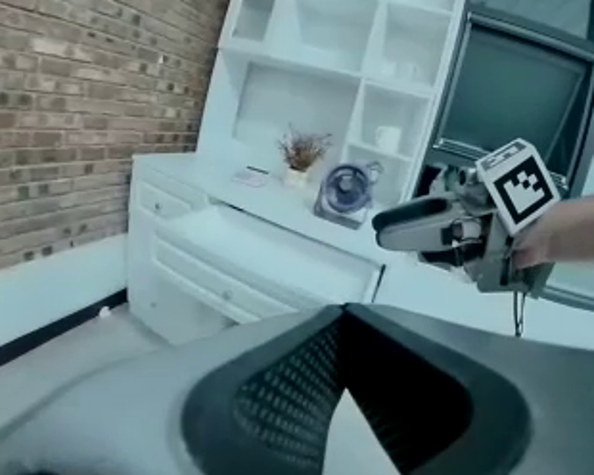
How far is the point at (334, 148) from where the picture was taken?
~1322 mm
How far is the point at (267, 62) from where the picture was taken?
~1215 mm
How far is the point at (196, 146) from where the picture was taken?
~1500 mm
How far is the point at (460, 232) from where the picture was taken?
~286 mm
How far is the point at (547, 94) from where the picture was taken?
~1171 mm
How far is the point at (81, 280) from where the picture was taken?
~1121 mm
